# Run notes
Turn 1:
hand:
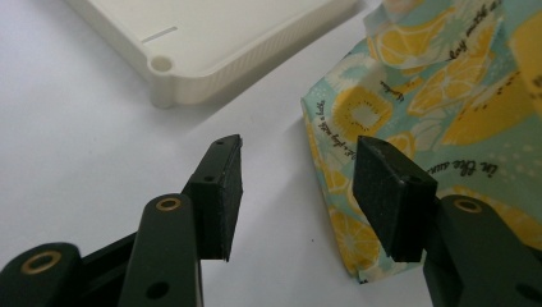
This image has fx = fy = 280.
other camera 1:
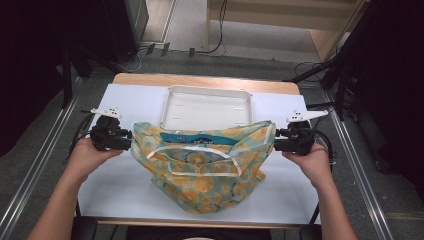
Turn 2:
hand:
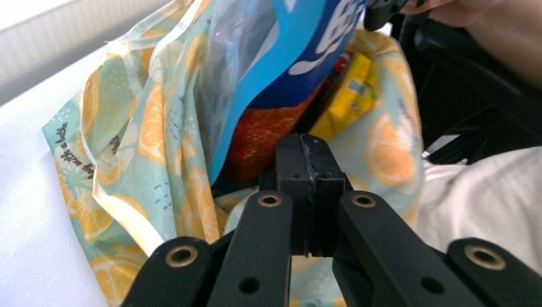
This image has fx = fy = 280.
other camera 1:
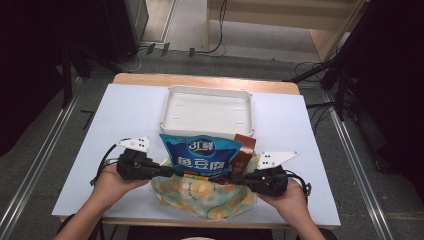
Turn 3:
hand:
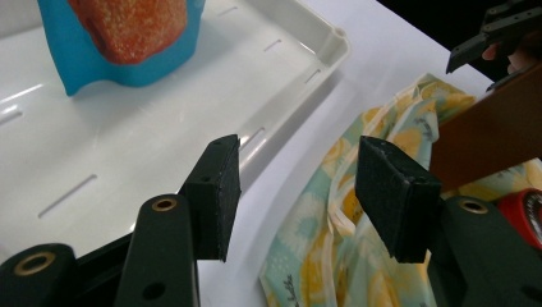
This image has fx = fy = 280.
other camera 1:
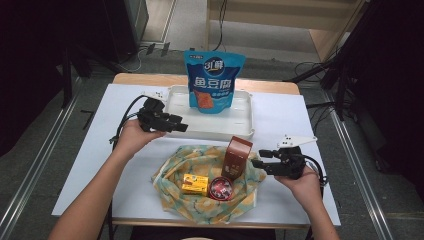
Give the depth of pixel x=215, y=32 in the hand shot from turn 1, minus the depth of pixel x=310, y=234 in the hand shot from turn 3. 6.8cm
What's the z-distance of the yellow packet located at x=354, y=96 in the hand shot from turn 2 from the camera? 13.1cm
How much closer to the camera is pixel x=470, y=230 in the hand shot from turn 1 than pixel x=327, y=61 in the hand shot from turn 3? 25.0cm
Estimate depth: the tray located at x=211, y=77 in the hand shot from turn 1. 18.7cm
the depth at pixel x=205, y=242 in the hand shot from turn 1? 8.0cm
